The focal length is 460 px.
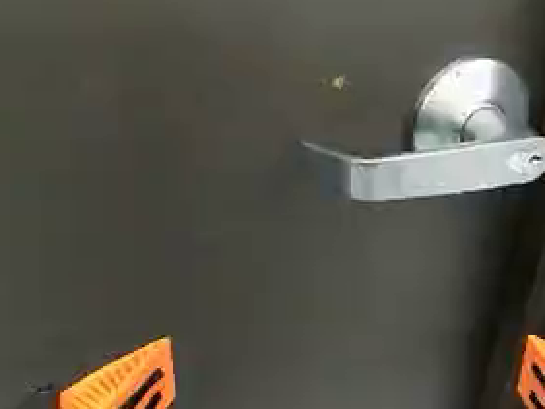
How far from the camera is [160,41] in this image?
0.259m

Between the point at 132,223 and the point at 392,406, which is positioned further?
the point at 392,406

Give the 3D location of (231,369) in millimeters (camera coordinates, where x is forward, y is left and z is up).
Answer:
(359, 31, -129)

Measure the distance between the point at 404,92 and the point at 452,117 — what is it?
0.115ft

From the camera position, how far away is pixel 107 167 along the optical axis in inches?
11.06

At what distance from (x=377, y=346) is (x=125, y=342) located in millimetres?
197

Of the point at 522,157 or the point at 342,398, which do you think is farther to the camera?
the point at 342,398

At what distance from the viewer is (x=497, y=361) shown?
15.66 inches

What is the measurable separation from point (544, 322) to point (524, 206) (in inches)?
3.75

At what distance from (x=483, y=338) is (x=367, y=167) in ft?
0.857

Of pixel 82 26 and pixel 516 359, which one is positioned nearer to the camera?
pixel 82 26

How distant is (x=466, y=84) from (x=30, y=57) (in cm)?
24.2

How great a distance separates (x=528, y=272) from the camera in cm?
34.3

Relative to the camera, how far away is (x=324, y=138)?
0.967ft

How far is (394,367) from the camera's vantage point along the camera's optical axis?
393 millimetres

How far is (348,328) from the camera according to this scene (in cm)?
36.4

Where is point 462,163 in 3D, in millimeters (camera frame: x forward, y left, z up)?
(240, -102, 22)

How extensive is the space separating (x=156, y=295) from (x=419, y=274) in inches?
7.76

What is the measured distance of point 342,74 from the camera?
281 millimetres

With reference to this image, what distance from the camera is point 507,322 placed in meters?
0.378

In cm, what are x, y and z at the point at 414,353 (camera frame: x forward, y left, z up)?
(39.1, -12.6, -13.4)
